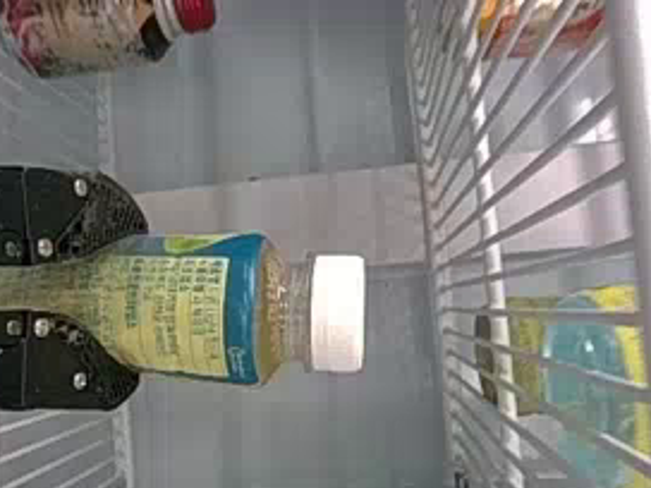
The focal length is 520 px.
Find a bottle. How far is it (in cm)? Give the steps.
Pixel: (195, 305)
Endpoints: (119, 242), (119, 360)
Size in pixels = 360 - 242 = 118 px
Real size ≈ 4.0 cm
Depth = focal length * real size / size in pixels = 520 * 4.0 / 118 = 17.6 cm
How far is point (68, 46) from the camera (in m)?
0.32
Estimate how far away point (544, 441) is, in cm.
20.0
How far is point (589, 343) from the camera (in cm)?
16.1
